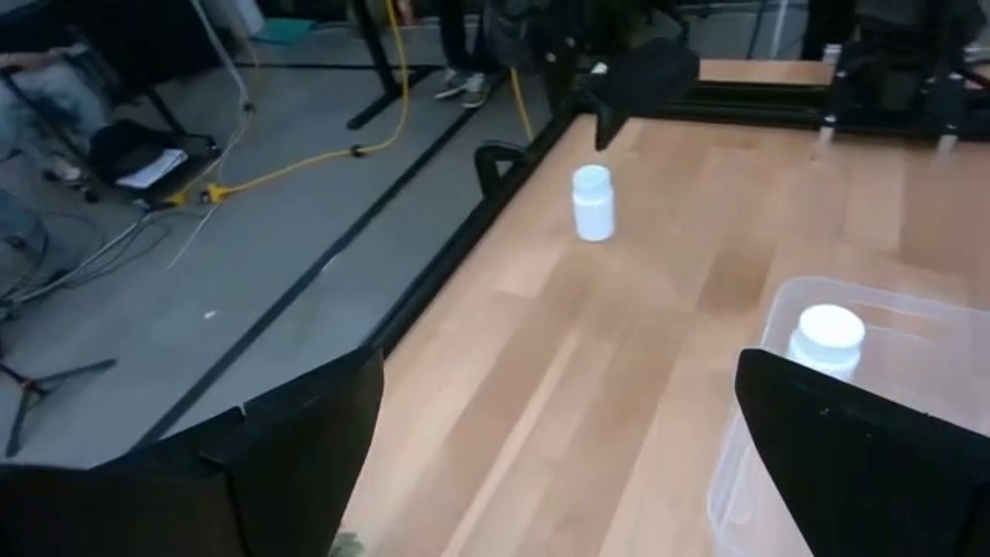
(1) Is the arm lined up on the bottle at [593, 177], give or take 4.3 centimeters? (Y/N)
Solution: N
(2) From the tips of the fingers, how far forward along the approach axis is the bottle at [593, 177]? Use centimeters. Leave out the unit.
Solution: 40.0
